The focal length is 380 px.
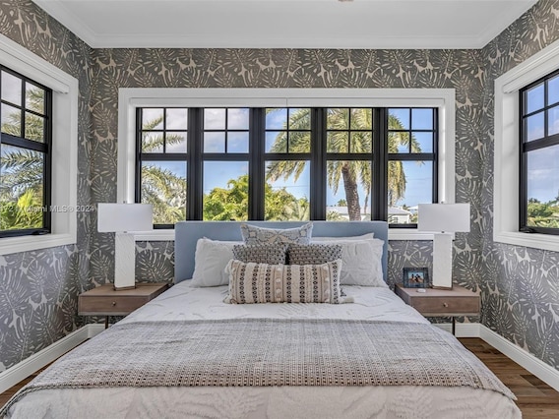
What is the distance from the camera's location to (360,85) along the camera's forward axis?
11.6ft

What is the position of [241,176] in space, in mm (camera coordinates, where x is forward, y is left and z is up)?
(3713, 365, 319)

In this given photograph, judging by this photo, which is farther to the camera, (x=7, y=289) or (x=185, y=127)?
(x=185, y=127)

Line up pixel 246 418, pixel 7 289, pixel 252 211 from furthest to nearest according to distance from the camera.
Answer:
pixel 252 211 > pixel 7 289 > pixel 246 418

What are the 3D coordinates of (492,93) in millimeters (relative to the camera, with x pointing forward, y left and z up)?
(3350, -1871, 1015)

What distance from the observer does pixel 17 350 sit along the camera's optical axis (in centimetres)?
267

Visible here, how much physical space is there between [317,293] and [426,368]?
1.01 meters

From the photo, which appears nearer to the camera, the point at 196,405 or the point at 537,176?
the point at 196,405

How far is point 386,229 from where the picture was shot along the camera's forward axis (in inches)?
136

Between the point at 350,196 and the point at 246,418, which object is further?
the point at 350,196

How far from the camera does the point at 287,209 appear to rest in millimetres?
3693

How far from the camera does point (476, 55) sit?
350 cm

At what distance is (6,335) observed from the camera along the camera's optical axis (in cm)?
257

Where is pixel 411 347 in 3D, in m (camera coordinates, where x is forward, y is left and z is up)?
(1.68, -0.58, -0.61)

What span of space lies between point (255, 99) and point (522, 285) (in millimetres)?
2699

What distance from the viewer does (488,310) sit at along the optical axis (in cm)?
340

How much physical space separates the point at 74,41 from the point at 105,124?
719 mm

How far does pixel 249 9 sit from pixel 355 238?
2.05 metres

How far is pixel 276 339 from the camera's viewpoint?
1.78 meters

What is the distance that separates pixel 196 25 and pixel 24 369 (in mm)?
2955

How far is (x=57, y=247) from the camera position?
10.2 ft

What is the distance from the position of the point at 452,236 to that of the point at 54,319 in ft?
10.8

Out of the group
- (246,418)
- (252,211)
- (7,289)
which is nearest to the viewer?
(246,418)
